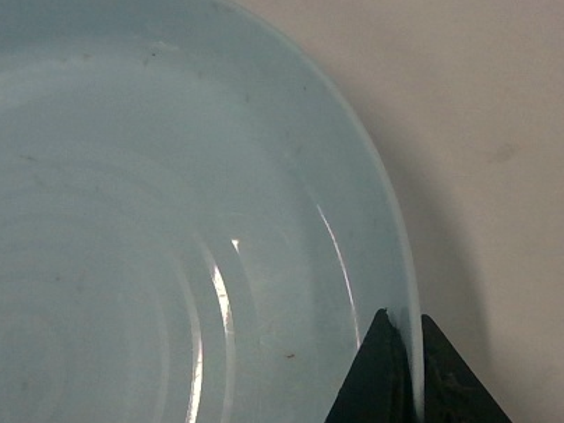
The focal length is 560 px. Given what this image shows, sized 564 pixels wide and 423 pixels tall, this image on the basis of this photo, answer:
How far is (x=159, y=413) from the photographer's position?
0.11 metres

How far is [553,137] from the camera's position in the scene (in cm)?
12.1

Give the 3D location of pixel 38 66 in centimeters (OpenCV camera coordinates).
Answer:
(-6.0, -3.7, 14.8)

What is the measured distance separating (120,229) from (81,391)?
0.110 ft

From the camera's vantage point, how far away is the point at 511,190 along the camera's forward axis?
119 mm

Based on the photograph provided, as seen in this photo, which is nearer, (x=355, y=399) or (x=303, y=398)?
(x=355, y=399)

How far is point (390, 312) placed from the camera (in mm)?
95

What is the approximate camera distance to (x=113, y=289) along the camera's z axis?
0.12 metres

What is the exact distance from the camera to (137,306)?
0.391ft

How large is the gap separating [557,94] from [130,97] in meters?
0.10

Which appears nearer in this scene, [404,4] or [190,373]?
[190,373]

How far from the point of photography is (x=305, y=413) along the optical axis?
104 mm

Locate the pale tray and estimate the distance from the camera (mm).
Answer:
[105, 250], 125 mm

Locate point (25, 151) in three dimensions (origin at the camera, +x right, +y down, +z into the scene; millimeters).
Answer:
(-60, -14, 141)

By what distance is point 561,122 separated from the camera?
4.80 inches

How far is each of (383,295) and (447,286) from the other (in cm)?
1.8

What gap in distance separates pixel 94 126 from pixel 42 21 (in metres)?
0.03

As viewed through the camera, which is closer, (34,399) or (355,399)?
(355,399)
